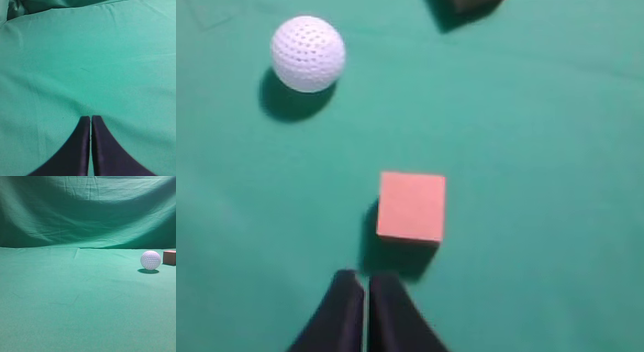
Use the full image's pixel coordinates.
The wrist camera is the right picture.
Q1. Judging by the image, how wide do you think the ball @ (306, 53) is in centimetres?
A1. 4.0

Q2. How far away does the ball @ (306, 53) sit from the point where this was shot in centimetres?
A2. 28.2

